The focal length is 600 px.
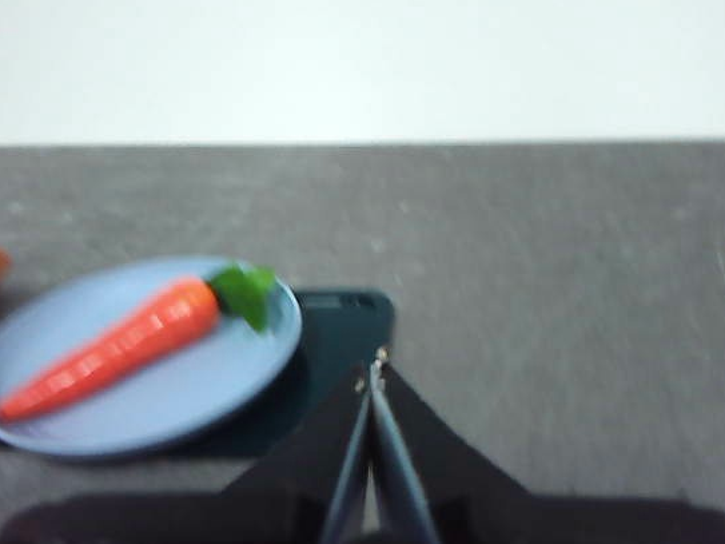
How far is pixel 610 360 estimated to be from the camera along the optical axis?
0.385 metres

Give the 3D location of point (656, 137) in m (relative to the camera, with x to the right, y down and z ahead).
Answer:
(0.353, -0.162, 0.719)

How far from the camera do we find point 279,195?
64.2cm

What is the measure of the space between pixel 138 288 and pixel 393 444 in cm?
39.3

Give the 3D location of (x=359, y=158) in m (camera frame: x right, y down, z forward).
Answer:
(-0.003, -0.137, 0.724)

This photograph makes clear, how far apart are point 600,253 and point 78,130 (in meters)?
0.682

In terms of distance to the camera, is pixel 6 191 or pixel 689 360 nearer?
pixel 689 360

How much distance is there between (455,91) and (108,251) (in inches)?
16.96

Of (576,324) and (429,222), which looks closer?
(576,324)

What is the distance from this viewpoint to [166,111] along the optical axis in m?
0.785

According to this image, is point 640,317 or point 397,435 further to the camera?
point 640,317

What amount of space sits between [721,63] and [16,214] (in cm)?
78.2

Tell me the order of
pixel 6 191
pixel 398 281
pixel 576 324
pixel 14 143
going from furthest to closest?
pixel 14 143 > pixel 6 191 > pixel 398 281 > pixel 576 324

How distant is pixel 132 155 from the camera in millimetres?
773

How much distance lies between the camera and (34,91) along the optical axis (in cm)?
79.5

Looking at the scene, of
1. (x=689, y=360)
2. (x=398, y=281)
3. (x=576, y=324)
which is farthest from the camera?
(x=398, y=281)

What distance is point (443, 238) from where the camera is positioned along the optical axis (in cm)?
53.7

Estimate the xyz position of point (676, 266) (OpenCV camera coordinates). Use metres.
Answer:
(0.247, -0.004, 0.473)

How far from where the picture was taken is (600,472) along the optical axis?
31.3 centimetres

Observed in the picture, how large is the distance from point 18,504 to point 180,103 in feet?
1.870

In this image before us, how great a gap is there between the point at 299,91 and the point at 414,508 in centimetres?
71.6

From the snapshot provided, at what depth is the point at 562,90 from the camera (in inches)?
27.72

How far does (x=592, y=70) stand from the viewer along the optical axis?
2.257 ft
